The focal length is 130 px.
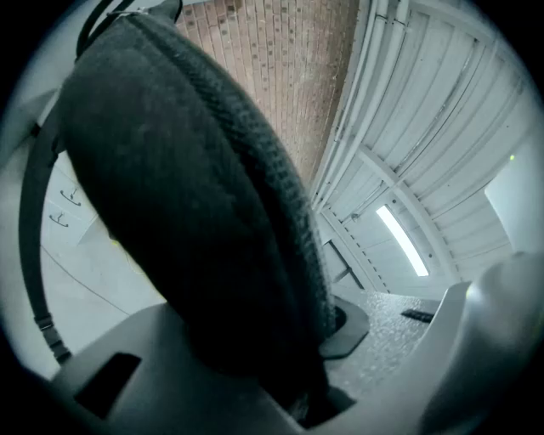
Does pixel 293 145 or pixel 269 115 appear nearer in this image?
pixel 269 115

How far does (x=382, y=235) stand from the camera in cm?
202.6

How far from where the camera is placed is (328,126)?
1.44m

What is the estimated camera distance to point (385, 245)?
201.7cm

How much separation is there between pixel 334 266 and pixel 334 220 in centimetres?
119.8

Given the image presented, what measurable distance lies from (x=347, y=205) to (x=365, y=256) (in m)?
1.37

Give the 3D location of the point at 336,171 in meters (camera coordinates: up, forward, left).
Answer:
(0.744, 1.938, -1.048)

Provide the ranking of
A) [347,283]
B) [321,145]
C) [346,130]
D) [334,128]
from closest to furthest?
[346,130] → [334,128] → [321,145] → [347,283]

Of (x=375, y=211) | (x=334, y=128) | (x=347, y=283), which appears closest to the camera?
(x=334, y=128)

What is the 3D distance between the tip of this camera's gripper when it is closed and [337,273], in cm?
358.5

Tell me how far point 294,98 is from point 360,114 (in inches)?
38.00

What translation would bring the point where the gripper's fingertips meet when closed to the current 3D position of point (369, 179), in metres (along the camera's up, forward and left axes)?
(0.648, 1.658, -1.565)

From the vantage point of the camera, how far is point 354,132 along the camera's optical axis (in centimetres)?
139.3

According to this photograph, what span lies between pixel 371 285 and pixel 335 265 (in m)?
1.04

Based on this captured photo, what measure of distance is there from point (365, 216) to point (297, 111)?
7.284ft

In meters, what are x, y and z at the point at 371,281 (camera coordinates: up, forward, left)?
(-1.559, 2.417, -2.328)

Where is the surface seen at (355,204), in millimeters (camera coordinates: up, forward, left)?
(238, 2329, -1673)

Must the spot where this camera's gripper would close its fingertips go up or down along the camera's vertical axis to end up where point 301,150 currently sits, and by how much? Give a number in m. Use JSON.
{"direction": "up", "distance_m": 0.942}

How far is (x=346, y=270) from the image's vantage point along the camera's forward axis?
9.643 feet

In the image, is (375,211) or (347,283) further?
(347,283)

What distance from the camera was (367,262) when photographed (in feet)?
8.51

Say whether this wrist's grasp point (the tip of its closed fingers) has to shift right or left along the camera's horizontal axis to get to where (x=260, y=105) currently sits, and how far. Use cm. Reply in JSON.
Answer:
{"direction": "left", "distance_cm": 11.0}

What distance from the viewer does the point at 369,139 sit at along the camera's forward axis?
140.6cm

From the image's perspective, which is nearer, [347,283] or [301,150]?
[301,150]

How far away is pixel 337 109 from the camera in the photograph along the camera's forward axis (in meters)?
1.24

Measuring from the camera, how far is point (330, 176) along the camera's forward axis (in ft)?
6.73

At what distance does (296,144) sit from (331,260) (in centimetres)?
288.9
